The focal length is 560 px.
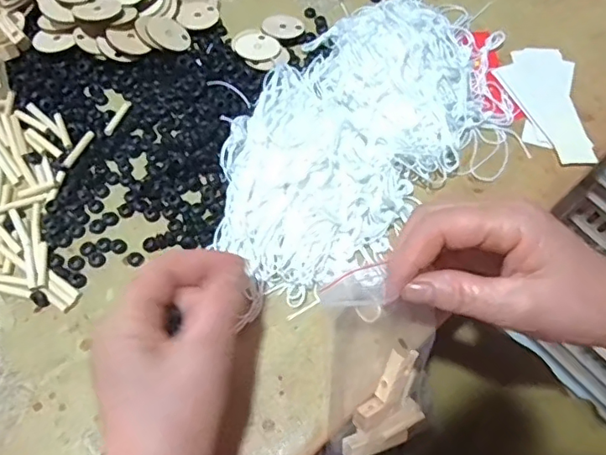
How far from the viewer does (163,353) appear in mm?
261

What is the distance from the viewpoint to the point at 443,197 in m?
0.39

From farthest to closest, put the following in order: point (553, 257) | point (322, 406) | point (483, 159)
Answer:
point (483, 159), point (322, 406), point (553, 257)

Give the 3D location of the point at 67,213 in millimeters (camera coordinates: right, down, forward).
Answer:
(-158, -9, 372)

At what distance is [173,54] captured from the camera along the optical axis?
42.1cm

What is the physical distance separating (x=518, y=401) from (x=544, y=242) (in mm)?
203

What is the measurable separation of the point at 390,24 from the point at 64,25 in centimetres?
24.1

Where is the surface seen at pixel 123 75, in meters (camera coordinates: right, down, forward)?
(-0.136, -0.116, 0.423)

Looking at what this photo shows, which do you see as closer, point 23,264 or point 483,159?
point 23,264

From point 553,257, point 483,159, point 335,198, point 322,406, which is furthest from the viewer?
point 483,159

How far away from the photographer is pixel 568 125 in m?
0.41

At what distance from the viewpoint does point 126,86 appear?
0.42 meters

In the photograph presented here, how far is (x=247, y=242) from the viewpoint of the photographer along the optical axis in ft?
1.16

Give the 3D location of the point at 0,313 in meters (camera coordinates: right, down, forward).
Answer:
(-0.186, 0.053, 0.342)

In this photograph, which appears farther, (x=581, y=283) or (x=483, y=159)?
(x=483, y=159)

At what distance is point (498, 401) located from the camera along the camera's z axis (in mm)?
421

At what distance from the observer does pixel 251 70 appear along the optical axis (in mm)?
416

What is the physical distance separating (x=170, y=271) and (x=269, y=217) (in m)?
0.08

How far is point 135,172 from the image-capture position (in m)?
0.39

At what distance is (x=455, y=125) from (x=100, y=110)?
0.26 metres

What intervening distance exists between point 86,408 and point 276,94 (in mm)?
232

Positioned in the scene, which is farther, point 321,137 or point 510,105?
point 510,105

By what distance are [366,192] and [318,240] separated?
0.150ft
